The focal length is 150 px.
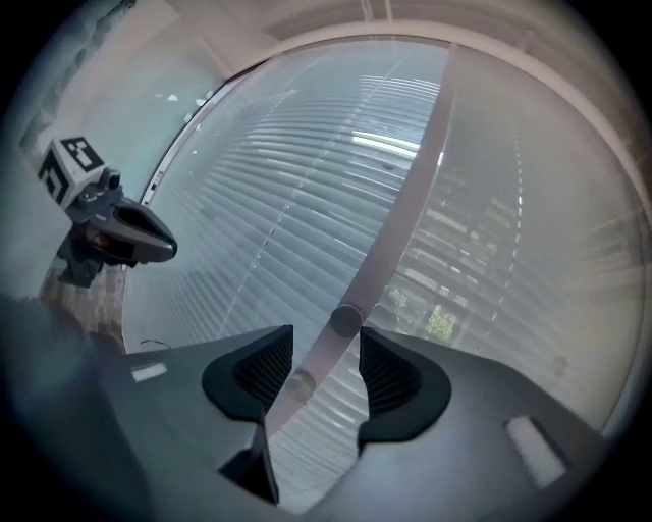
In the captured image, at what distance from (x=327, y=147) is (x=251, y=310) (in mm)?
296

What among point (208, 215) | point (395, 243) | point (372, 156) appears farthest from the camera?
point (208, 215)

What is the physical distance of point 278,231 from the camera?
22.5cm

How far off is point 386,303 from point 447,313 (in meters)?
0.075

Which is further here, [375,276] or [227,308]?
[227,308]

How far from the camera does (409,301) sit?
16.1 centimetres

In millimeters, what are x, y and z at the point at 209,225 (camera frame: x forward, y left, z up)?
(278, 250, 68)

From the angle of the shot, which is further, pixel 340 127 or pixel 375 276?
pixel 340 127

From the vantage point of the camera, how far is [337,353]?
130 millimetres

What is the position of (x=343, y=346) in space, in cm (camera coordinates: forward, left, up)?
(12.9, -1.6, -8.2)

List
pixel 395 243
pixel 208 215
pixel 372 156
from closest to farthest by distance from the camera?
pixel 395 243, pixel 372 156, pixel 208 215

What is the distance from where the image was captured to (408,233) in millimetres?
139

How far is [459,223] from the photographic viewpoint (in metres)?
0.157

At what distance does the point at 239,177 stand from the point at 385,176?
0.940ft

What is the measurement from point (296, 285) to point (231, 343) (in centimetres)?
14.2

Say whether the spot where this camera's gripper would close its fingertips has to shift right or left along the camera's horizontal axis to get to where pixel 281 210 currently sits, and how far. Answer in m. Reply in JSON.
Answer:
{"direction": "left", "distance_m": 0.063}

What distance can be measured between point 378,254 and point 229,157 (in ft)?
1.393

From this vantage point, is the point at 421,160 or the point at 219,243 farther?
the point at 219,243

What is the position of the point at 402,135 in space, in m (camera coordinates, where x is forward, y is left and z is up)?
(0.199, -0.127, 0.203)

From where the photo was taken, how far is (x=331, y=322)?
5.19 inches

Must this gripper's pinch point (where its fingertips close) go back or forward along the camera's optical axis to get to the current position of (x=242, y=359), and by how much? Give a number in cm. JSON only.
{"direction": "back", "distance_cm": 5.7}

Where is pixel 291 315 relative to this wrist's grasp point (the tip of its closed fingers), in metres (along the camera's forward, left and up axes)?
(0.089, 0.039, -0.025)

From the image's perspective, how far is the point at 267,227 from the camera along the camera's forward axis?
0.756ft

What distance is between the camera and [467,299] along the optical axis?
0.141m

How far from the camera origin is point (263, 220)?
0.236 m

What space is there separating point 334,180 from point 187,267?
361 mm

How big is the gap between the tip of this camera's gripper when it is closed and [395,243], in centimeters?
10.5
